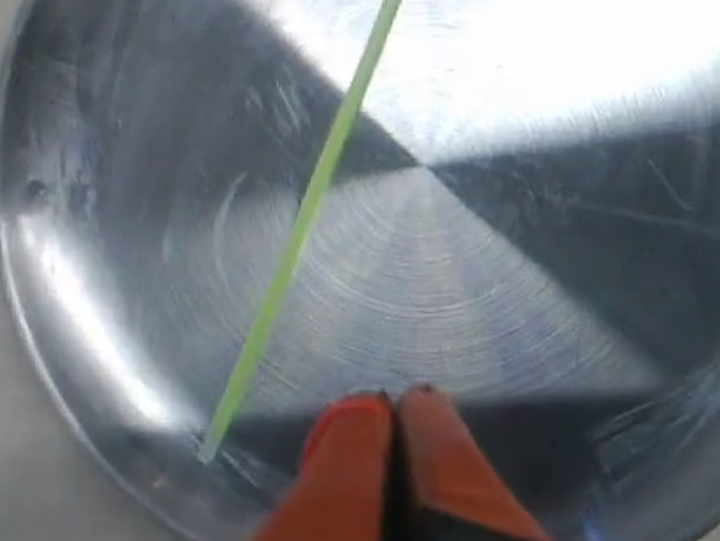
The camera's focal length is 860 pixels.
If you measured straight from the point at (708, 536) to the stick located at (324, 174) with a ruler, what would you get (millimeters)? 159 mm
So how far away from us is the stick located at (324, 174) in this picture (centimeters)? 26.8 cm
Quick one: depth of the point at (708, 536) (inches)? 10.3 in
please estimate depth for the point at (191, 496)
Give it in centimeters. 27.1 cm
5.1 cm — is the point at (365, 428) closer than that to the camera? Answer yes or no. No
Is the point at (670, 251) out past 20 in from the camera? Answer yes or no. No
